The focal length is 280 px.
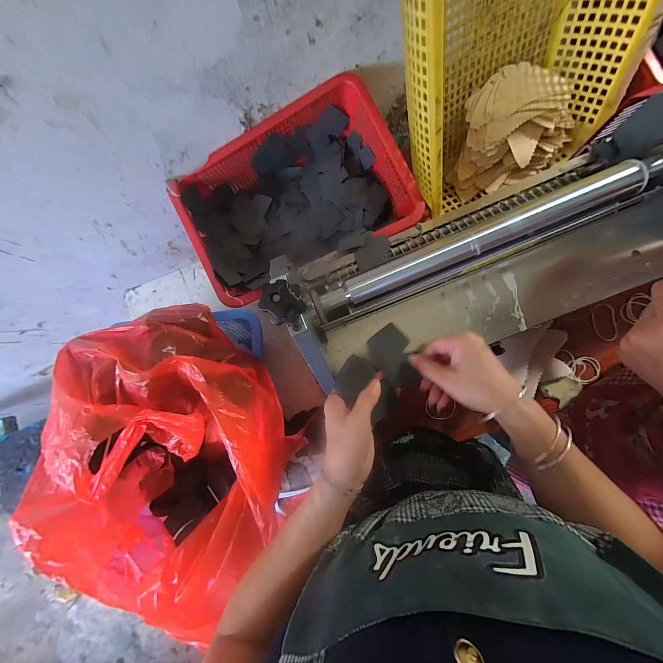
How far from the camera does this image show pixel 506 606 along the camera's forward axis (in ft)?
0.503

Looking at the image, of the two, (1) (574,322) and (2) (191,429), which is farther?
(1) (574,322)

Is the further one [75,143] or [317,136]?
[317,136]

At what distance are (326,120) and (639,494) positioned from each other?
0.773m

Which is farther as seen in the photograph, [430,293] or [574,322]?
[574,322]

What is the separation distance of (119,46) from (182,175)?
20.1 centimetres

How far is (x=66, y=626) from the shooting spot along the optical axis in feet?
4.777

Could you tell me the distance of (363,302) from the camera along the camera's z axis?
36.5 cm

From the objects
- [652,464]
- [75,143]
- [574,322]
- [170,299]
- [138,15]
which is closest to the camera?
[138,15]

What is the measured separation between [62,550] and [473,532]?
524 millimetres

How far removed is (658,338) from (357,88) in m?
0.543

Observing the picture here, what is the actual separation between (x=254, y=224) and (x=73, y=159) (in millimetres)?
280

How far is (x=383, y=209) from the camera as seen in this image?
0.532 meters

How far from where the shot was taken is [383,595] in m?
0.176

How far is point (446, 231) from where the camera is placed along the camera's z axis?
42.3 cm

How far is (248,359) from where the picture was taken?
1.478 ft

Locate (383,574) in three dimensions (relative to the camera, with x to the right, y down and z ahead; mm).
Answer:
(35, 165, 190)

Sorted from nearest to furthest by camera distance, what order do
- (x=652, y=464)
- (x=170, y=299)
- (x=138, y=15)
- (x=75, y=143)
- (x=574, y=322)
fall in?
(x=138, y=15) < (x=652, y=464) < (x=75, y=143) < (x=574, y=322) < (x=170, y=299)

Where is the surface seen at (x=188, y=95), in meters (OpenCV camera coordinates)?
(-0.215, -0.355, 0.420)

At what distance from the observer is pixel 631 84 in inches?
18.39

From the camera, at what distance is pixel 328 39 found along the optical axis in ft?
1.433

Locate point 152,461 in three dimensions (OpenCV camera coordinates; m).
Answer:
(-0.289, 0.210, 0.451)

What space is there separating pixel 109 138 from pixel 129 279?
1.339 feet
